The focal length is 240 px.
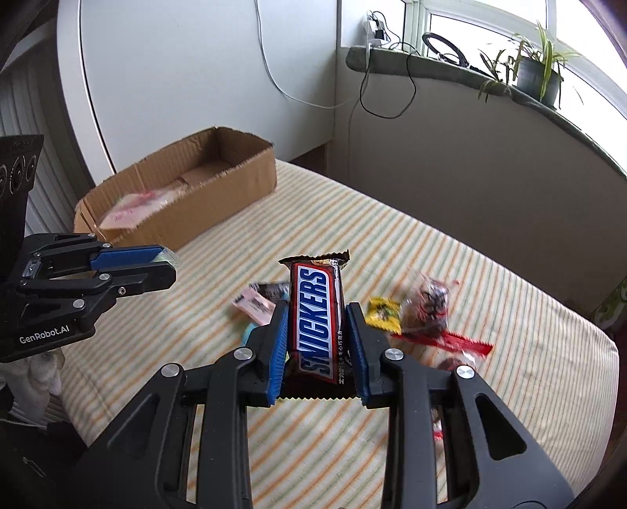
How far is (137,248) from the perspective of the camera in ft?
0.448

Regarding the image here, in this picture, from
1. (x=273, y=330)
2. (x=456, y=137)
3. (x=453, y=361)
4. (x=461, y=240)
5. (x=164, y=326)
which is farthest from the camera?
(x=461, y=240)

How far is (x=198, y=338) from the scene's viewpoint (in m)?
0.171

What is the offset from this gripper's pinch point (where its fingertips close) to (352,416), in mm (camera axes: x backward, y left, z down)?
(-6, -24, 81)

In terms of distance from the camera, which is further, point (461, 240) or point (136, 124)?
point (461, 240)

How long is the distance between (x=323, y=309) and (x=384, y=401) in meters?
0.053

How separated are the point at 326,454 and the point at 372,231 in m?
0.216

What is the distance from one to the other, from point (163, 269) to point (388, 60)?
25.89 inches

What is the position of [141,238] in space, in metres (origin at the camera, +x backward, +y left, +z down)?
(-0.185, 0.163, -0.008)

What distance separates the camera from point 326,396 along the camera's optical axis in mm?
95

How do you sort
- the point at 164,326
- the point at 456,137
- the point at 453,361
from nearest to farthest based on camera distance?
the point at 453,361, the point at 164,326, the point at 456,137

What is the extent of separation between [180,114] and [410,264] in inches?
16.93

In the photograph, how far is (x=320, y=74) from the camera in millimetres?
537

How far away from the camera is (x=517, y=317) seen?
176 mm

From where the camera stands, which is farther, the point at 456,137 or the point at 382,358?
the point at 456,137

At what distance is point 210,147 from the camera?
35.4 centimetres

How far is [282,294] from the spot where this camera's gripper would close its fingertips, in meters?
0.071

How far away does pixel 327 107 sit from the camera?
0.630 m

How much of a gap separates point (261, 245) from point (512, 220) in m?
0.619

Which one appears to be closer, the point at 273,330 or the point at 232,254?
the point at 273,330

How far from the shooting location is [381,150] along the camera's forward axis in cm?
63.5

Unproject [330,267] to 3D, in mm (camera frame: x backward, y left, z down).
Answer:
(-124, -8, 10)

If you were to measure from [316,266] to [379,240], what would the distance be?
0.143 metres

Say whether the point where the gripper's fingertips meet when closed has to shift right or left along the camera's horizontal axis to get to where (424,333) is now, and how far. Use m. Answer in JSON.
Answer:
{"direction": "right", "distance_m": 0.079}

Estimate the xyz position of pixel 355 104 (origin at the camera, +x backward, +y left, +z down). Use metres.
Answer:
(-0.596, -0.116, -0.408)

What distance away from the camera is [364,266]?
0.741 ft

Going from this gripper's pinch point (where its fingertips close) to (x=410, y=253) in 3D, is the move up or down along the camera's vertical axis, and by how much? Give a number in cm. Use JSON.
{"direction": "up", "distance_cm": 3.0}
